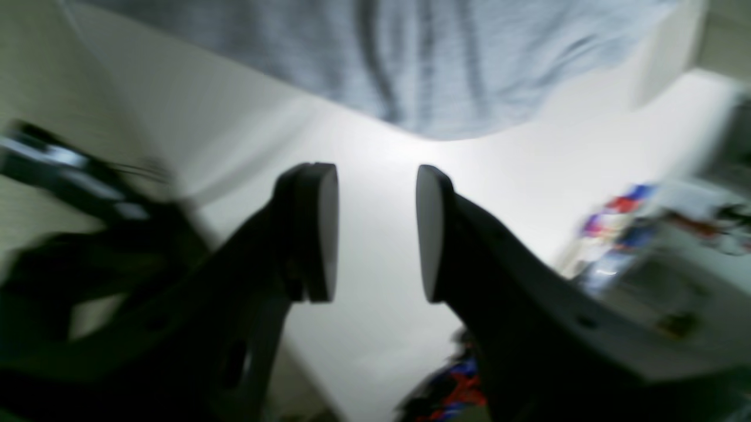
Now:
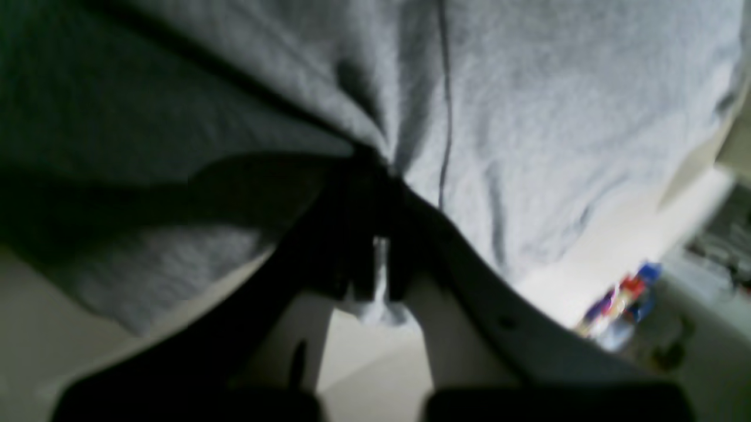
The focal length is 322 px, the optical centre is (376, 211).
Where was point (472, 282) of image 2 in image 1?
on the gripper
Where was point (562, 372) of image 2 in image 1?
on the gripper
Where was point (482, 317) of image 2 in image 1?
on the gripper
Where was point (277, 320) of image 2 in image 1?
on the gripper
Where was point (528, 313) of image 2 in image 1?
on the gripper
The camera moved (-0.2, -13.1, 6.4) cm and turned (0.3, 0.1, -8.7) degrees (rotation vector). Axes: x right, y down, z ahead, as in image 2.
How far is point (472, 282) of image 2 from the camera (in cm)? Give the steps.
In image 1: it moves with the camera, so can't triangulate
Estimated depth: about 6.7 cm
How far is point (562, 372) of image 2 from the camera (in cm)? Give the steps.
In image 1: it moves with the camera, so can't triangulate
Estimated depth: about 4.8 cm
